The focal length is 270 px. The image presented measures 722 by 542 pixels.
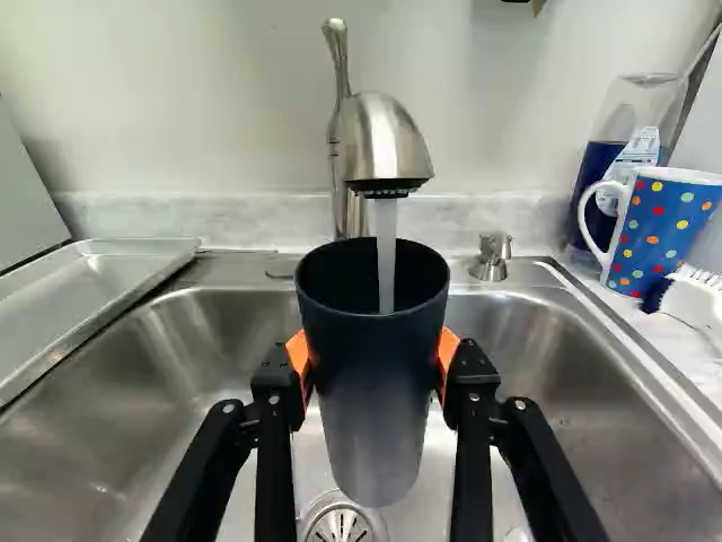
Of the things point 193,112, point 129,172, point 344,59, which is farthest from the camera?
point 129,172

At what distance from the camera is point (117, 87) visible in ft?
1.269

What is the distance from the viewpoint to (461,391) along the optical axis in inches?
4.93

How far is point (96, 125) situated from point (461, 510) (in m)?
0.651

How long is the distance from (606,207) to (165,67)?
24.72 inches

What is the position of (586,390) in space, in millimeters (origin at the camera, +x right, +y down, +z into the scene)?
(230, 117, 286)

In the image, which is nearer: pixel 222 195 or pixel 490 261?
pixel 490 261

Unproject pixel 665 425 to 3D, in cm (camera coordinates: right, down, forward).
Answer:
(22.9, 11.2, 20.2)

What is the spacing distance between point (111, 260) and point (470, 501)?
0.601m

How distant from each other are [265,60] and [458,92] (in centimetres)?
26.8

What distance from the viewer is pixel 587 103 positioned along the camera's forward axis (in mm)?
370

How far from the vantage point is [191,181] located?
453mm

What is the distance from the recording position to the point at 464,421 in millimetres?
112

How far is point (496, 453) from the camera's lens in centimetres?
35.4

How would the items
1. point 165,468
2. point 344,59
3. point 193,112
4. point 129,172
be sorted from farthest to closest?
point 129,172
point 193,112
point 165,468
point 344,59

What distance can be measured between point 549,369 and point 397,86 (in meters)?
0.424

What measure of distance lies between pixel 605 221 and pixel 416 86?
31.2cm

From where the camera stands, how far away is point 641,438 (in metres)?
0.221

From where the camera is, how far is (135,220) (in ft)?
1.518

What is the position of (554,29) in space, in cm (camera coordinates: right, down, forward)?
(23.2, -31.8, 33.2)

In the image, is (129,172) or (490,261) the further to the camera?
(129,172)

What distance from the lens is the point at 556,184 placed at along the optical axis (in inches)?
16.73
